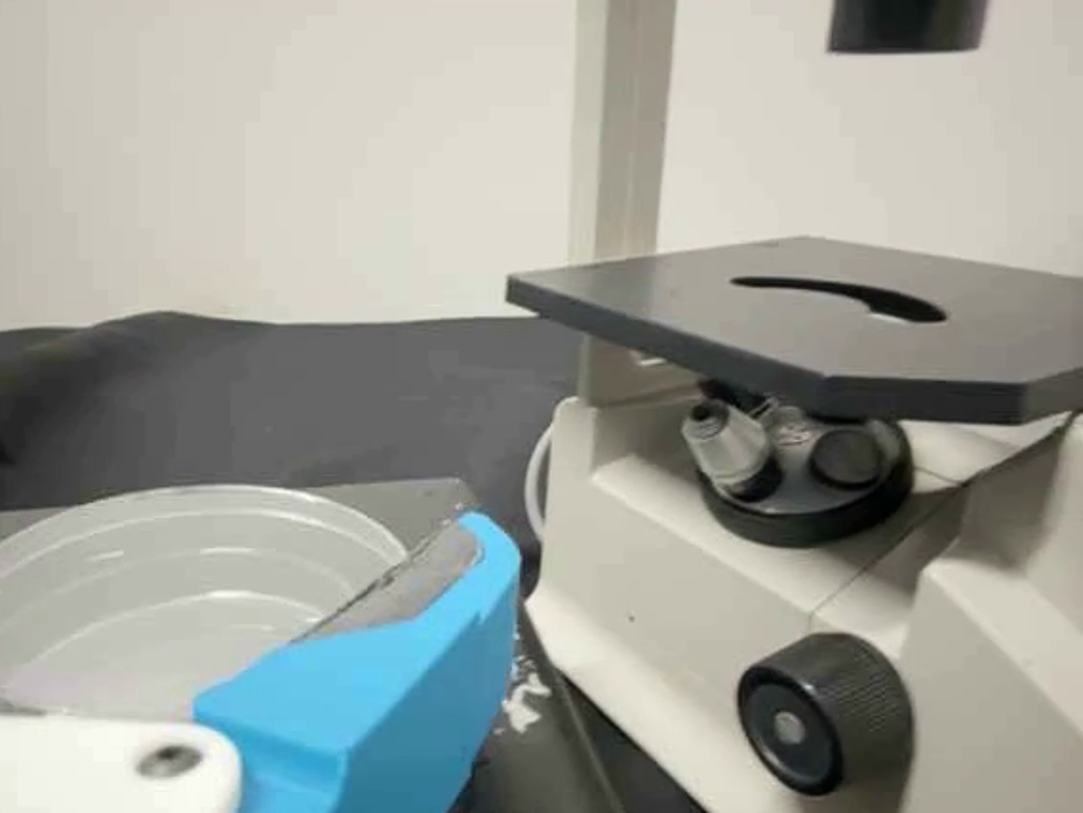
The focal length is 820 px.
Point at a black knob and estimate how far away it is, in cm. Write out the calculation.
Position in the image: (823, 705)
Edge pixels: (748, 737), (903, 685)
Apparent span = √((903 - 748)² + (737 - 685)²) = 163 px
Actual span ≈ 4.9 cm
Distance = focal length × actual span / apparent span = 820 × 4.9 / 163 = 24.7 cm
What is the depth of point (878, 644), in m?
0.26
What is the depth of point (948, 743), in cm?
23.9
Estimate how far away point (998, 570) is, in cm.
23.9
